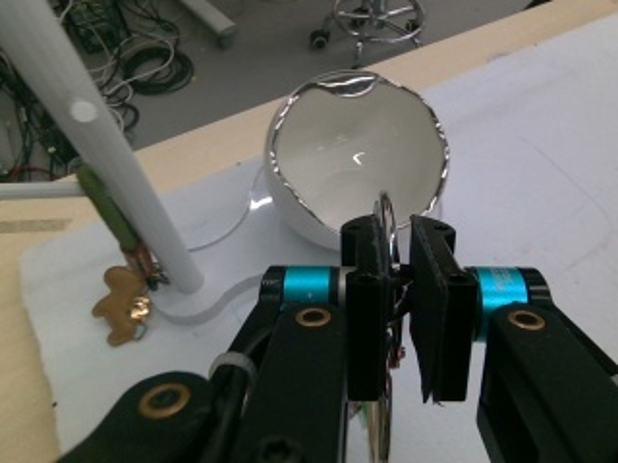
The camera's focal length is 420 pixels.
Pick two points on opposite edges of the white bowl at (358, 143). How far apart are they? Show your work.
True size ~ 13.3 cm
Edges: (266, 182), (439, 126)
Size in the image = sqrt((439 - 266)**2 + (182 - 126)**2) = 182 px
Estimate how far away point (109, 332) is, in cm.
30.8
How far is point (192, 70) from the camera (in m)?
1.391
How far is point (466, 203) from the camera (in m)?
0.389
